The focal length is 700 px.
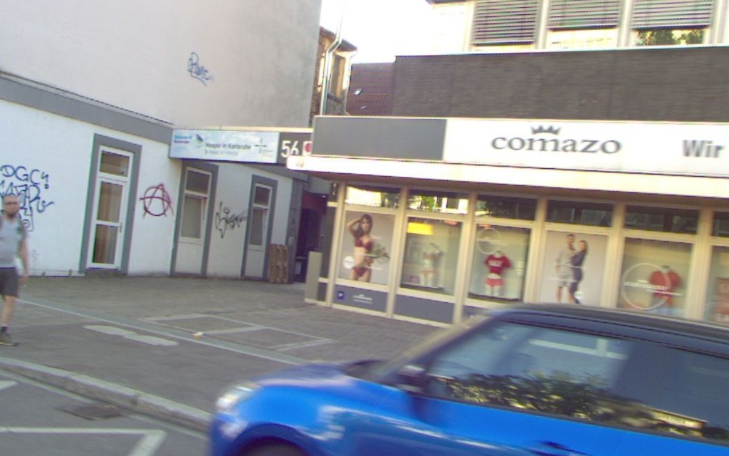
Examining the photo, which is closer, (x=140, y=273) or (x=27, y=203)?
(x=27, y=203)

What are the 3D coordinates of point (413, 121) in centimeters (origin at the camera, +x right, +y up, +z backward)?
(92, 193, -1343)

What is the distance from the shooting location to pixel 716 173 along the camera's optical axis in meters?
10.8

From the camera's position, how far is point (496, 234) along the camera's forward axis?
14.4 m

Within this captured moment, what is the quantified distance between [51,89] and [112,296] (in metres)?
4.74

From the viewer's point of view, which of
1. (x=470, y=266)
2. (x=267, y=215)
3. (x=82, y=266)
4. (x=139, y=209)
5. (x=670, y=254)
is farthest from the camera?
(x=267, y=215)

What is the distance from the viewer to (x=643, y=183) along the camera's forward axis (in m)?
11.1

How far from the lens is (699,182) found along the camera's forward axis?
10.7 metres

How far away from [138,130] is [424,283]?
804cm

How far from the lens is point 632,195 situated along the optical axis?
11.8m

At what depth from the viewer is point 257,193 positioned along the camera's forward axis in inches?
858

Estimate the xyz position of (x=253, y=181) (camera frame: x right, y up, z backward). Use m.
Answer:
(-3.34, 1.34, -21.39)

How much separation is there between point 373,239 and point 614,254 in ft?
16.5

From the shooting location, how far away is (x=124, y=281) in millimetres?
16760

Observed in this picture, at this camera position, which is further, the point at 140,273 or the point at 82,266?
the point at 140,273

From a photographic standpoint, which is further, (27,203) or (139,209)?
(139,209)

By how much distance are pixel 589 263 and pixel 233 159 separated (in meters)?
8.80

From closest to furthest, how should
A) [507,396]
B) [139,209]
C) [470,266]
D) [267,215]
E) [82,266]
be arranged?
[507,396] → [470,266] → [82,266] → [139,209] → [267,215]

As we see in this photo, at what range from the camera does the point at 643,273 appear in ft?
42.4

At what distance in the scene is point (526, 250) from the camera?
1406 cm

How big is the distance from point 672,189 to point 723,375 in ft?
29.4

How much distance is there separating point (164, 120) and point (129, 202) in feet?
7.57

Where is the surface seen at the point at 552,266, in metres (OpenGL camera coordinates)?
(3.55, -0.71, -13.29)
